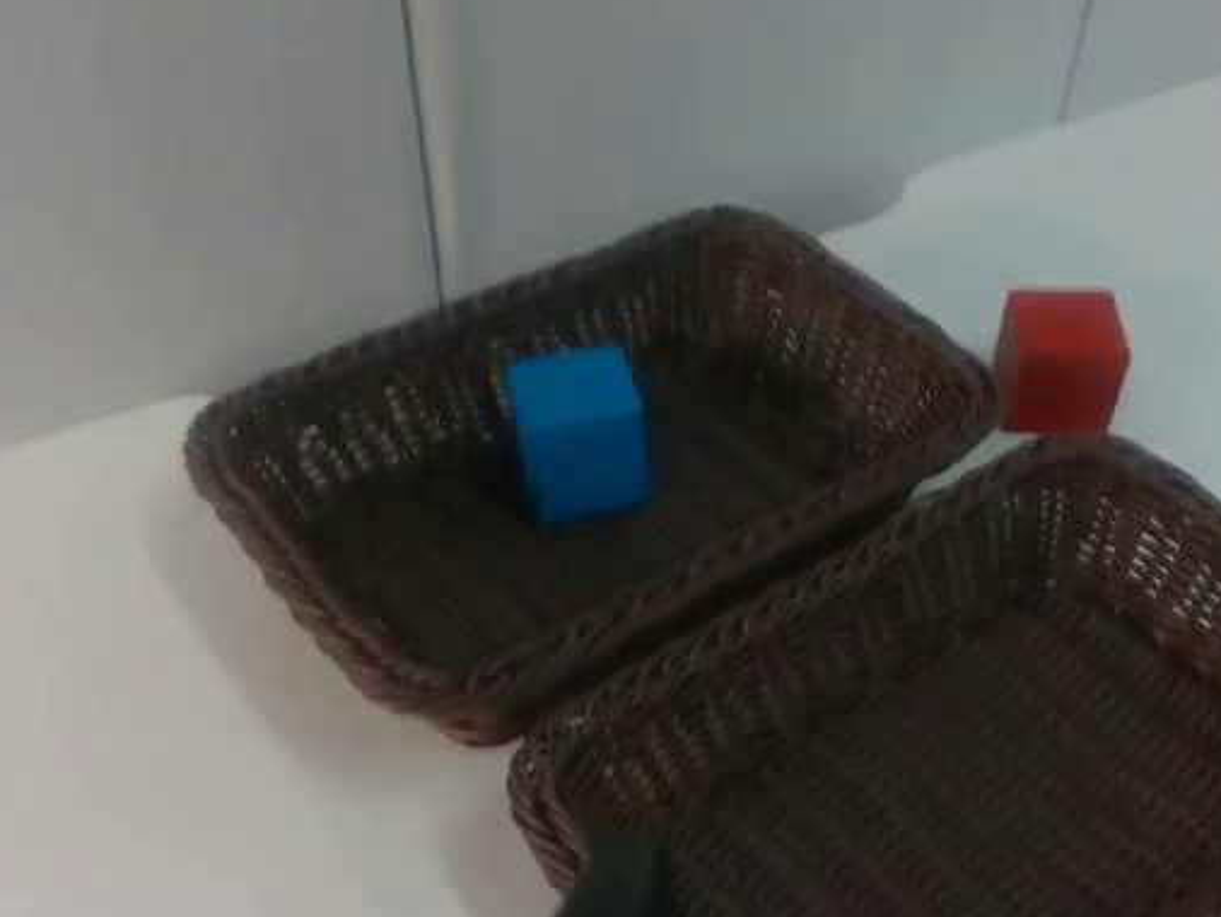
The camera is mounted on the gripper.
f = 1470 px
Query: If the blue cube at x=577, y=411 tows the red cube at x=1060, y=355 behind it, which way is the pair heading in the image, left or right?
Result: left
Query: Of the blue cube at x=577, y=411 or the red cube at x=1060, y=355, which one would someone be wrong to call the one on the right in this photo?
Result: the blue cube
